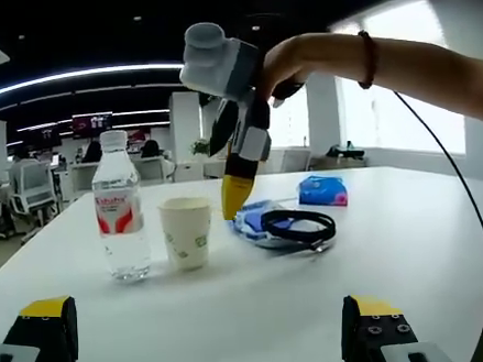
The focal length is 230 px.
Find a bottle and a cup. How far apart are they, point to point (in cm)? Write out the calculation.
Bottle: at (114, 182), depth: about 23.1 cm
Cup: at (186, 217), depth: about 26.7 cm
Difference across the image: about 8.3 cm
Depth difference = 26.7 - 23.1 = 3.6 cm
Total distance = sqrt(difference across the image^2 + depth difference^2) = sqrt(8.3^2 + 3.6^2) = 9.0 cm
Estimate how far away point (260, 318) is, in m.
0.186
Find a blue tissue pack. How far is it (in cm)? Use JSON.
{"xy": [318, 189], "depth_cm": 57.7}
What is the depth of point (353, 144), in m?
2.619
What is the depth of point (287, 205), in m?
0.582
